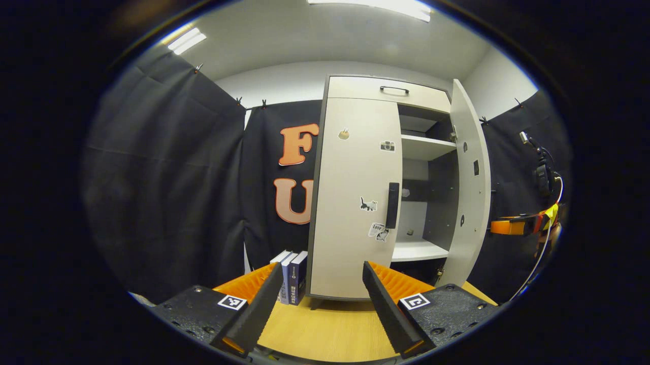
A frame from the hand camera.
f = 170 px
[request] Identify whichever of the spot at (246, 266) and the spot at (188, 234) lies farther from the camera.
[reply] spot at (246, 266)
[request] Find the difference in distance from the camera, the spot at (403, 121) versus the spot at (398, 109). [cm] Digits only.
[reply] 10.6
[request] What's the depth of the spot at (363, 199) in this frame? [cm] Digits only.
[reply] 47.1
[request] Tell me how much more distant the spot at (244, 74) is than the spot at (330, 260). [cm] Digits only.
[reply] 116.1
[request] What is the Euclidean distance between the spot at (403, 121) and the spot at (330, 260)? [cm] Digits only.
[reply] 72.8
